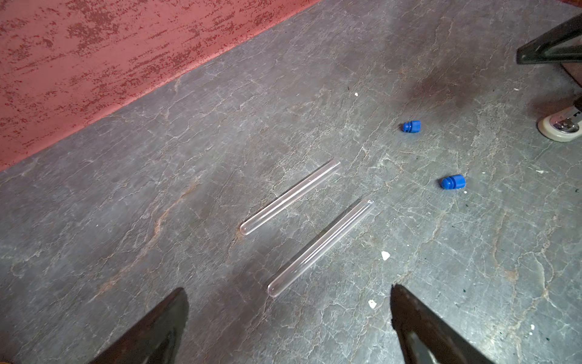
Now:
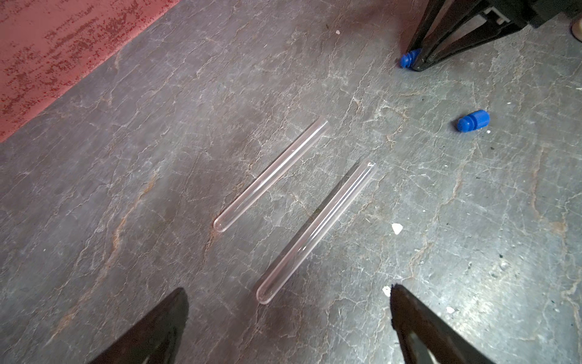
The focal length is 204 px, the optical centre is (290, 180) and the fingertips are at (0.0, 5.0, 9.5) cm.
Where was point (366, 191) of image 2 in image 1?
[364, 222]
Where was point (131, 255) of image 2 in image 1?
[168, 241]
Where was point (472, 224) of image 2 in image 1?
[444, 261]
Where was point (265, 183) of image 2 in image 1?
[284, 202]
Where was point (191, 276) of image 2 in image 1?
[215, 266]
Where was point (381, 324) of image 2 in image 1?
[364, 329]
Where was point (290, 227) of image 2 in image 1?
[300, 240]
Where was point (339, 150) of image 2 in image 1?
[347, 186]
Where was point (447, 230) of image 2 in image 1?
[424, 263]
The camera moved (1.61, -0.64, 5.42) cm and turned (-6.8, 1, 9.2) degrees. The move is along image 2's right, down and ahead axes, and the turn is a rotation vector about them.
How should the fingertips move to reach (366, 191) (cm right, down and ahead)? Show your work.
Match in image 1: (364, 222)
Lens distortion: small
With the camera's turn undone = (364, 222) rotated by (6.8, -1, -9.2) degrees = (363, 185)
Disparity in y = 185 - 191 = -6 px, too small to triangulate
Depth: about 19.2 cm
Right of the camera = (x - centre x) * depth / focal length = (366 - 290) * 19.2 / 204 = 7.2 cm
Down from the camera = (y - centre y) * depth / focal length = (191 - 180) * 19.2 / 204 = 1.0 cm
Offset = (right, down, depth) - fingertips = (7.2, 1.0, 19.2) - (0.0, 5.0, 9.5) = (7.2, -4.0, 9.7) cm
If I closed now, would that point be between the fingertips? no
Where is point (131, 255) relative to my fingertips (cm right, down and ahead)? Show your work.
Match in image 1: (168, 241)
Lens distortion: small
With the camera's turn undone = (168, 241) rotated by (6.8, -1, -9.2) degrees = (176, 234)
Disparity in x = 176 - 131 = 45 px
Pixels from centre = 176 - 290 = -114 px
Depth = (focal length * move right - pixels from centre * move ahead) / disparity = (204 * 1.61 - (-114) * 5.42) / 45 = (328.44 - (-617.88)) / 45 = 946.32 / 45 = 21.0 cm
Right of the camera: about -16.4 cm
Down from the camera: about 7.2 cm
Offset = (right, down, depth) - fingertips = (-16.4, 7.2, 21.0) - (0.0, 5.0, 9.5) = (-16.4, 2.2, 11.5) cm
If I closed now, would that point be between the fingertips? no
